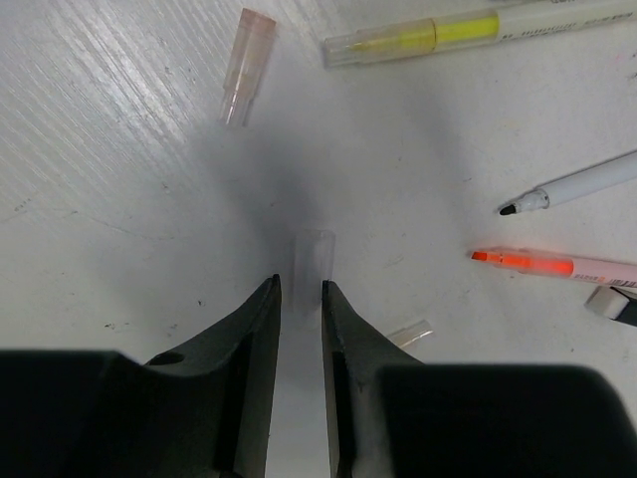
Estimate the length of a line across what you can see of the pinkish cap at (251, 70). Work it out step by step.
True span ≈ 1.1 cm
Endpoints: (229, 65), (264, 73)
Span in the image = √((264 - 229)² + (73 - 65)²) = 36 px
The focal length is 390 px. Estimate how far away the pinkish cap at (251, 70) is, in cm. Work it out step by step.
Distance from the camera = focal length × true span / span in the image = 390 × 1.1 / 36 = 11.9 cm
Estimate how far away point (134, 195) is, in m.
0.132
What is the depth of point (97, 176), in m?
0.127
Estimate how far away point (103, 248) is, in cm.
13.8
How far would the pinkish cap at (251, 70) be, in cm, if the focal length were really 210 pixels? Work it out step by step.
Distance from the camera = focal length × true span / span in the image = 210 × 1.1 / 36 = 6.4 cm
